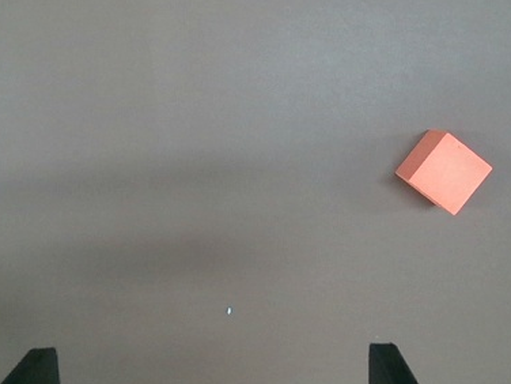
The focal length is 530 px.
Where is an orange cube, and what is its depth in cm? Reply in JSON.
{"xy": [441, 168], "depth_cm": 52.7}
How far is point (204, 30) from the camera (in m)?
0.575
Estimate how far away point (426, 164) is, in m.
0.528
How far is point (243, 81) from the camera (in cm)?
58.0
